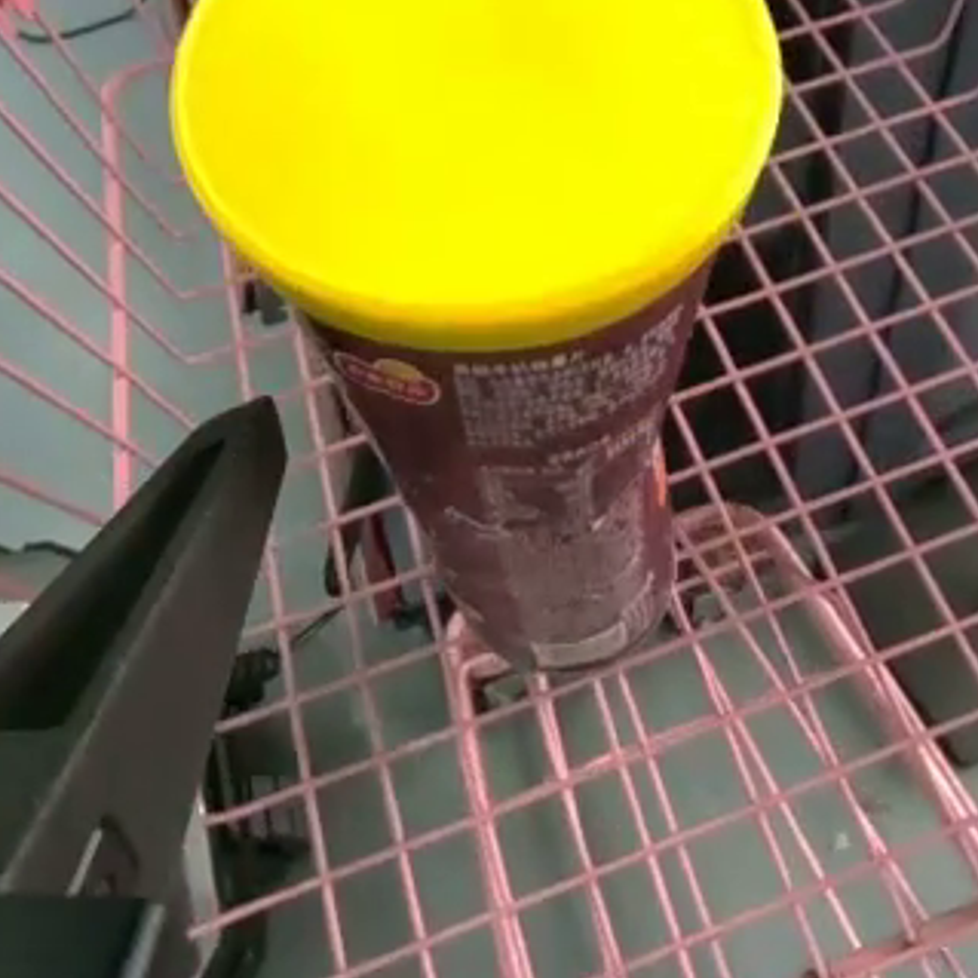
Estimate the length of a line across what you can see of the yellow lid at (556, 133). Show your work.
True size ~ 7.0 cm
Opposite edges: (176, 133), (774, 133)
Apparent size = 774 - 176 = 598 px
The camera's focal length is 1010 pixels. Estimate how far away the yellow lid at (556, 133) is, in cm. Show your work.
Distance from the camera = focal length * true size / apparent size = 1010 * 7.0 / 598 = 11.8 cm
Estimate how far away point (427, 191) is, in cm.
11.5
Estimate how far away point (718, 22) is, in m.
0.122
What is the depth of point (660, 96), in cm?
11.9
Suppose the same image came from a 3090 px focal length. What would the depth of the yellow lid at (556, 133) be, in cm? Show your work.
Distance from the camera = focal length * true size / apparent size = 3090 * 7.0 / 598 = 36.2 cm
